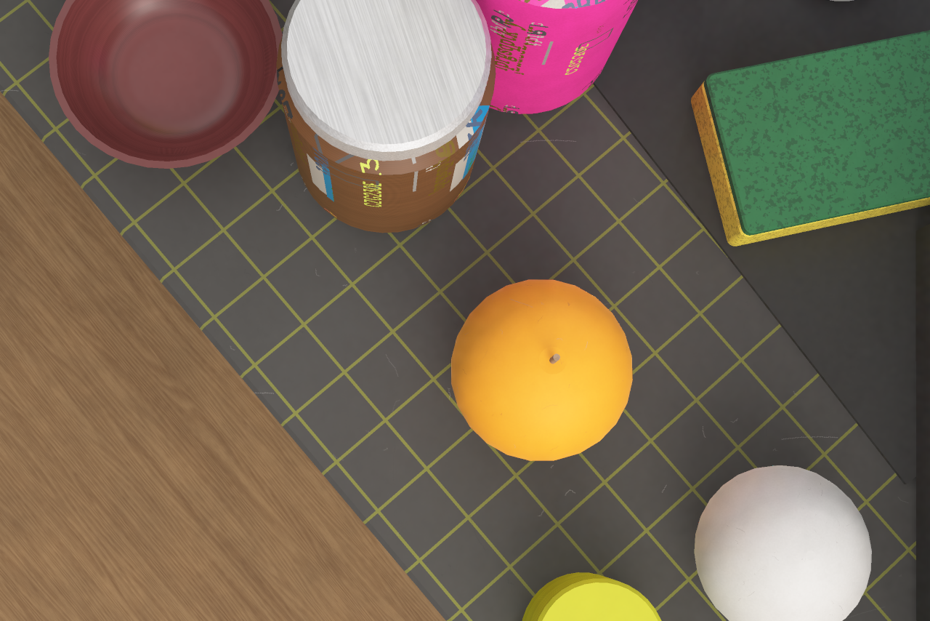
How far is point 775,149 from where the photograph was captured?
0.509m

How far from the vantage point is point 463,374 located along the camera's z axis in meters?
0.469

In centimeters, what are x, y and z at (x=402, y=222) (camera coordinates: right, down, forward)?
(-2.5, -3.6, 50.2)

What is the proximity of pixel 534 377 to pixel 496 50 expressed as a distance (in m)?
0.123

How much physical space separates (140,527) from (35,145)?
1.226 ft

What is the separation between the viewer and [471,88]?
0.413 meters

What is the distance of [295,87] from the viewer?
40.9cm

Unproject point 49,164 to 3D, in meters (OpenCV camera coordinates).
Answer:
(-0.393, -0.138, 1.173)

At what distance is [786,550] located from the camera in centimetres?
44.9

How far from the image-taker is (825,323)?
529 millimetres

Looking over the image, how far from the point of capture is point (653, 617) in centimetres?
46.5

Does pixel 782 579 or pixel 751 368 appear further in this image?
pixel 751 368

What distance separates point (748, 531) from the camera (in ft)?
1.498

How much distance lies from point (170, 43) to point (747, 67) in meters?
0.243

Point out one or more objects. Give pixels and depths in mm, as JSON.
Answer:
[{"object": "ball", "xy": [782, 547], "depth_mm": 450}, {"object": "bowl", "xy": [165, 75], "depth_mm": 524}]

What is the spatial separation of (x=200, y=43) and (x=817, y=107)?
261mm

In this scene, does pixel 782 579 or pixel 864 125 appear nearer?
pixel 782 579
